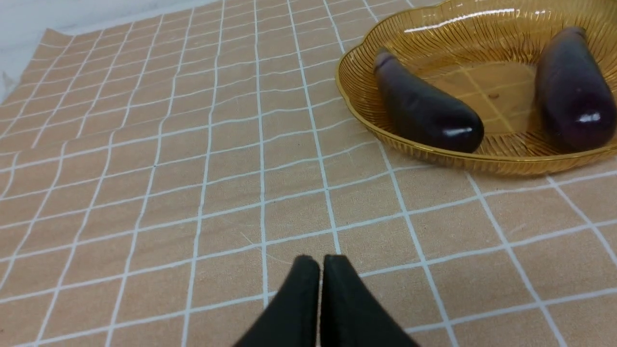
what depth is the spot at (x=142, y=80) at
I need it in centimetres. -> 51.5 cm
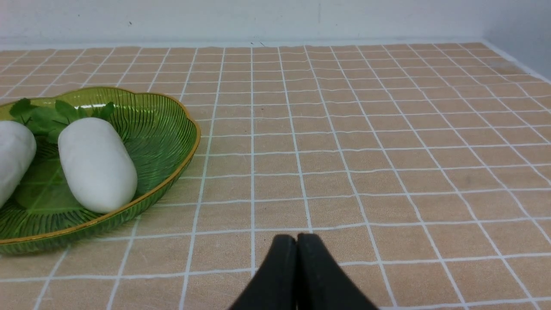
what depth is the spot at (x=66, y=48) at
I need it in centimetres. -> 67.1 cm
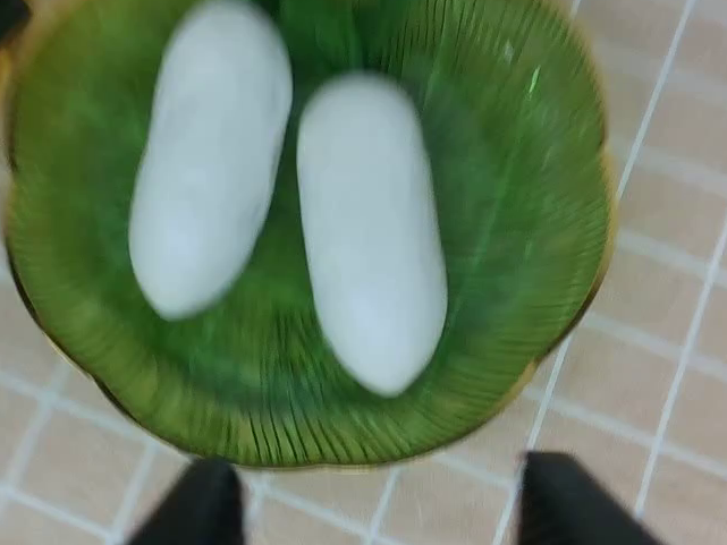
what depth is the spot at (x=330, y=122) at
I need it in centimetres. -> 41.0 cm
